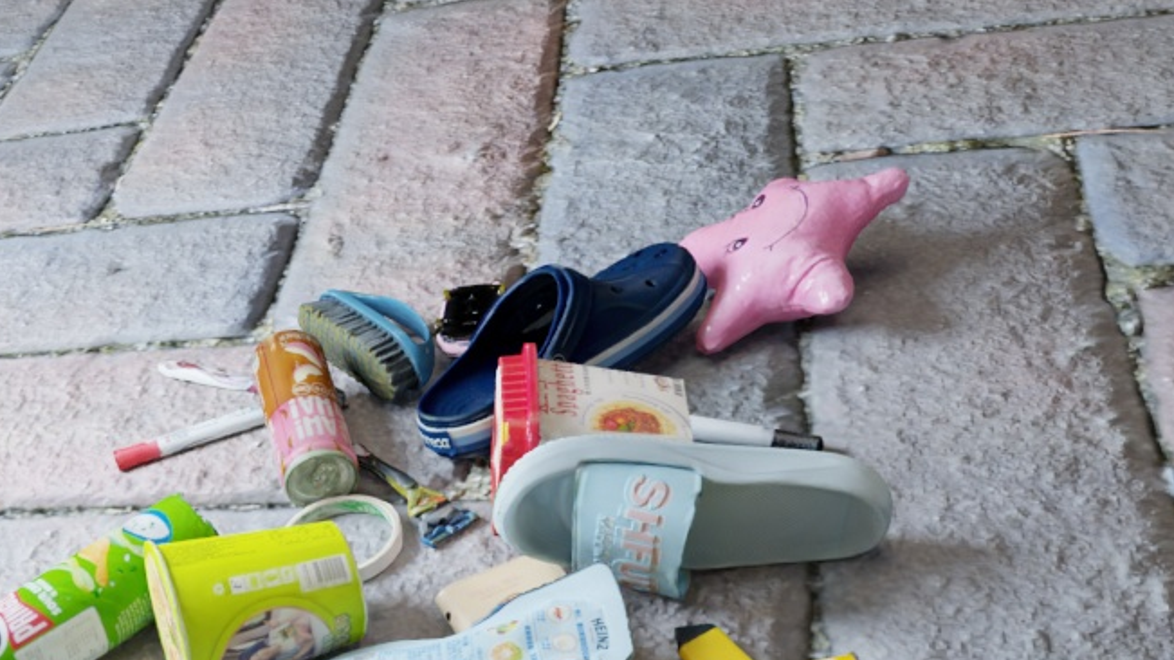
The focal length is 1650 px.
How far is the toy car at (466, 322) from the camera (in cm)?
130.8
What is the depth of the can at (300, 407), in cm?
121.8
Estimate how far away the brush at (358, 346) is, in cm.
130.0
